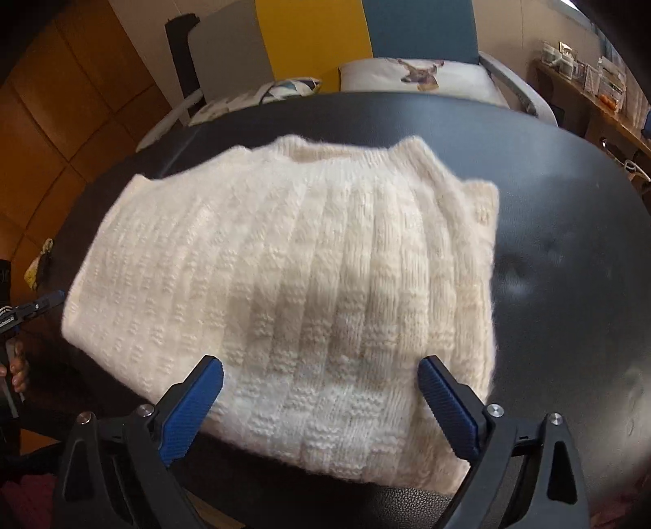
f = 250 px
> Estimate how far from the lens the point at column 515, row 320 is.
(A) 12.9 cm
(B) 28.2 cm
(A) 12.9 cm
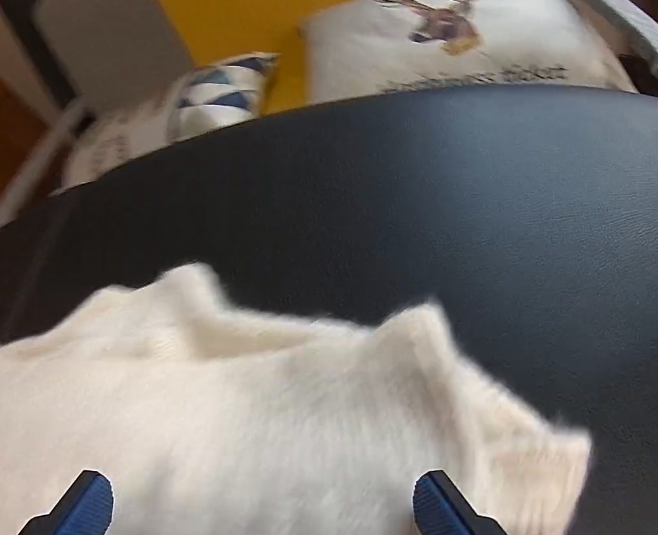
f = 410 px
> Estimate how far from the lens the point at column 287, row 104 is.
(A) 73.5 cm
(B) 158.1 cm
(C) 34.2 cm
(A) 73.5 cm
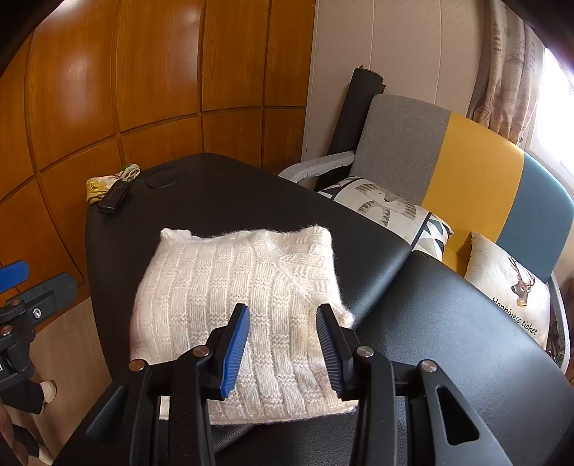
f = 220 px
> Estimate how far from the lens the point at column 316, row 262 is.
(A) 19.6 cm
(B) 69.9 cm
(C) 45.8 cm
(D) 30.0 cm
(D) 30.0 cm
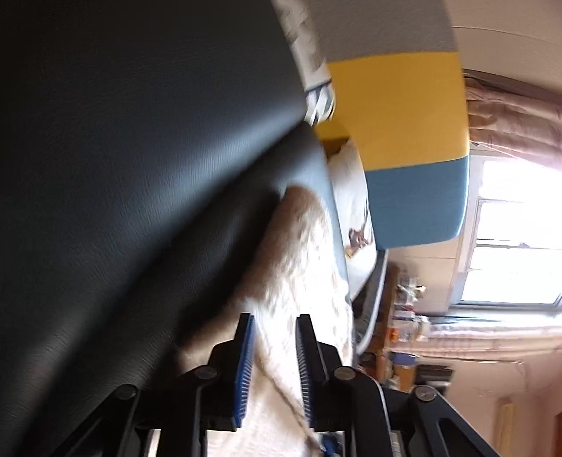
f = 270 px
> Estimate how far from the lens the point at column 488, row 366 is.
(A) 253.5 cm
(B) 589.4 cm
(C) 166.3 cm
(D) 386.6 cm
(C) 166.3 cm
